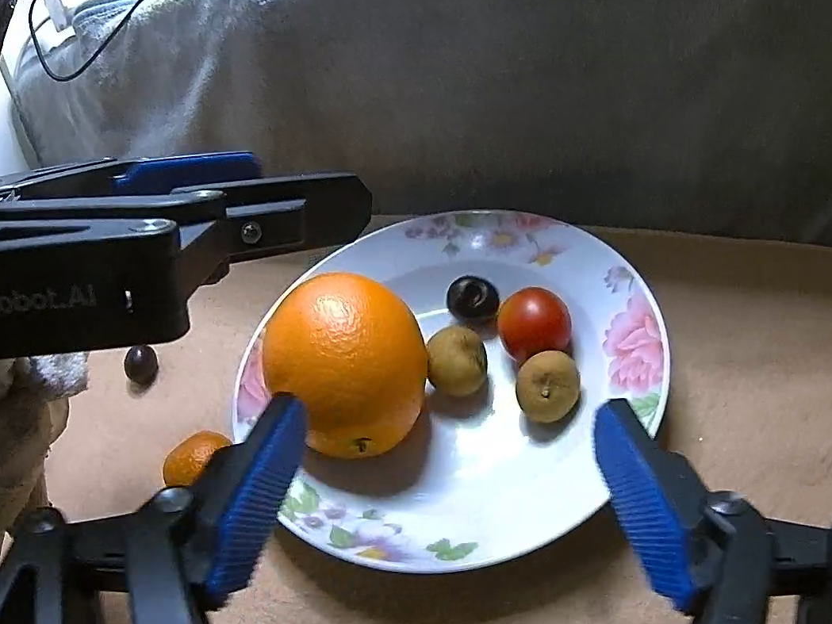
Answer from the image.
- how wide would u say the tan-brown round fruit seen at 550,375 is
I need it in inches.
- 1.0 inches
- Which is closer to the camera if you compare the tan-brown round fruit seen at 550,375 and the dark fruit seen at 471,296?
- The tan-brown round fruit
